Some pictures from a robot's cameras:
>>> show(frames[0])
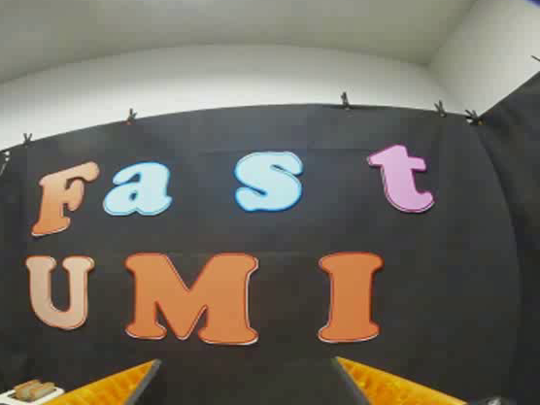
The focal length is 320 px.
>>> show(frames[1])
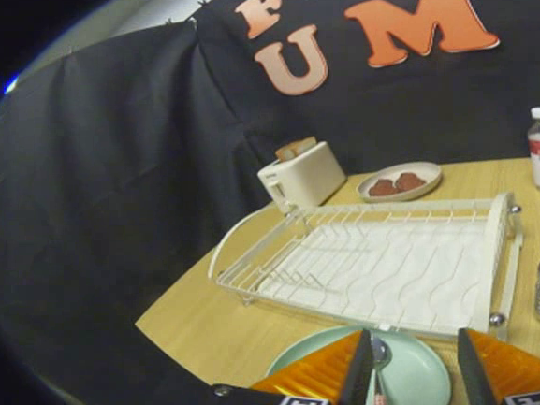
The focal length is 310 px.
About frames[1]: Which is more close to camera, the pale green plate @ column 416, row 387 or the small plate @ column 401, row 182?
Of the two, the pale green plate @ column 416, row 387 and the small plate @ column 401, row 182, the one nearest the camera is the pale green plate.
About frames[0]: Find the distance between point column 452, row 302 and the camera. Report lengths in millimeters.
Along the camera's viewing axis, point column 452, row 302 is 787 millimeters out.
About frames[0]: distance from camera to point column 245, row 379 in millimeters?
The estimated depth of point column 245, row 379 from the camera is 733 millimeters.
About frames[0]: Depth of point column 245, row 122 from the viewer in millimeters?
The distance from the camera to point column 245, row 122 is 1015 millimeters.
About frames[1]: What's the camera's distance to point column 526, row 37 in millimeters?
From the look of it, point column 526, row 37 is 404 millimeters from the camera.
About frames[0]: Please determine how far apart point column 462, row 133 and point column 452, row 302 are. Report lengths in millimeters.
Between point column 462, row 133 and point column 452, row 302, the distance is 688 millimeters.
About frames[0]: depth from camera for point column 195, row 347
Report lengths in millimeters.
The camera is separated from point column 195, row 347 by 769 millimeters.
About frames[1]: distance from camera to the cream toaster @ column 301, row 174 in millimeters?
The depth of the cream toaster @ column 301, row 174 is 734 millimeters.
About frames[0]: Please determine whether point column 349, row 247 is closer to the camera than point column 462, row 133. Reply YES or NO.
YES
